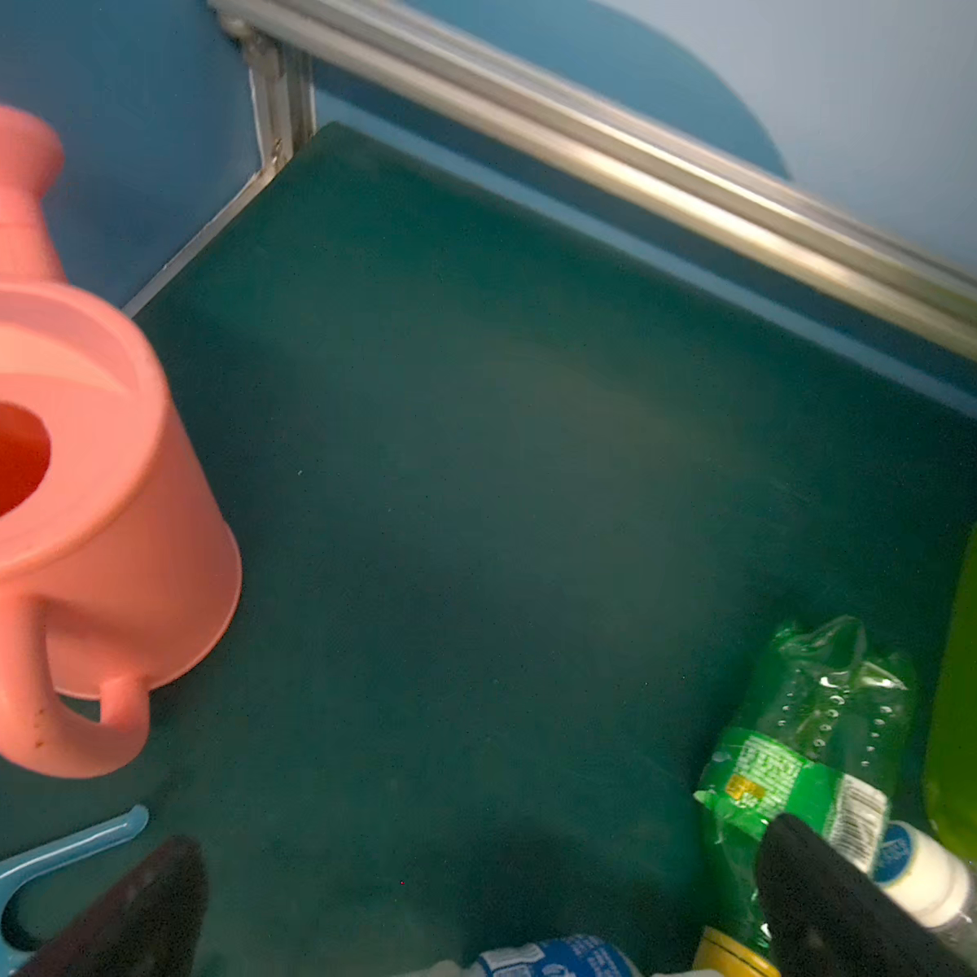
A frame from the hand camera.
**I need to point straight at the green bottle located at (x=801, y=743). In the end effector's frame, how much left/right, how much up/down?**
14 cm to the right, 9 cm down

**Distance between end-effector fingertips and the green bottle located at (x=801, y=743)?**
20 cm

